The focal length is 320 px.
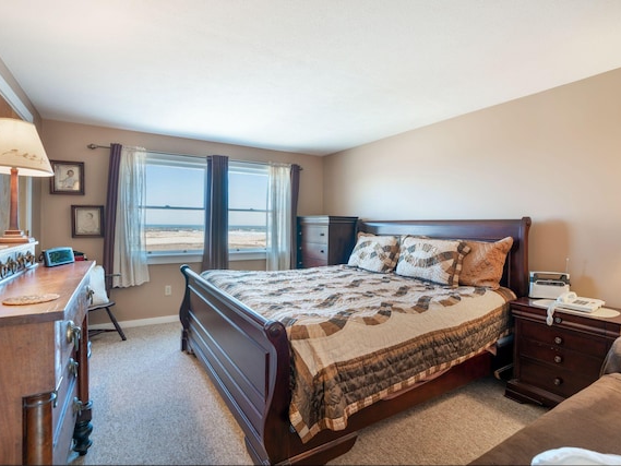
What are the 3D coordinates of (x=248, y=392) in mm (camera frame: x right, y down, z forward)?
(-314, 804, 1590)

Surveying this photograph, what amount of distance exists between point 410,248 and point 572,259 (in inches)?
47.1

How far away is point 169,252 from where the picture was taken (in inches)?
153

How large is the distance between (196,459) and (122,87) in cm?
280

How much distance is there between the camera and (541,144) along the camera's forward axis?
2536mm

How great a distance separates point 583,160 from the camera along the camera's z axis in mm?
2312

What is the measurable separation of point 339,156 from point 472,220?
2335 mm

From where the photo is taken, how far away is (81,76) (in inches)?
91.7

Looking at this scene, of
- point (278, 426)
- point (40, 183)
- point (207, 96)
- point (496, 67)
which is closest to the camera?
point (278, 426)

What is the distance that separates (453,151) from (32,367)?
3426 mm

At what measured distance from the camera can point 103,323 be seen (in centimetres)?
353

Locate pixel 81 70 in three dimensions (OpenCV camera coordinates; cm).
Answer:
(-163, -115, 223)

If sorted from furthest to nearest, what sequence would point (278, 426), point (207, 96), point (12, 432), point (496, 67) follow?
point (207, 96) → point (496, 67) → point (278, 426) → point (12, 432)

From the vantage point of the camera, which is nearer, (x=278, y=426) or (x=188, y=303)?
(x=278, y=426)

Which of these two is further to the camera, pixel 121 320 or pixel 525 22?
pixel 121 320

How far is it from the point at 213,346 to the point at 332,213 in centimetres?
309

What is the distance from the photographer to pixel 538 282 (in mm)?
2368

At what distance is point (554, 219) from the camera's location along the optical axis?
2.47 metres

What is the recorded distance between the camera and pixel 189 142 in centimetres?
396

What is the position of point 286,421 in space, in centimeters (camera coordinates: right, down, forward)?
(-10, 81, 135)

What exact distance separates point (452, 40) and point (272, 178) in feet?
9.66

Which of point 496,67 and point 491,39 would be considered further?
point 496,67

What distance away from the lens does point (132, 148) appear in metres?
3.56
